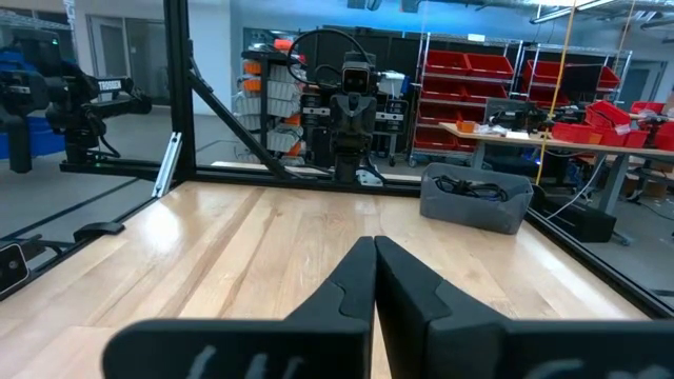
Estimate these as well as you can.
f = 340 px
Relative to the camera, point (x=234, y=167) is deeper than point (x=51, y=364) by 53 cm.
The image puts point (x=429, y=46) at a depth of 391 cm.
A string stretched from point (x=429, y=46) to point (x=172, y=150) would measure 385 cm.
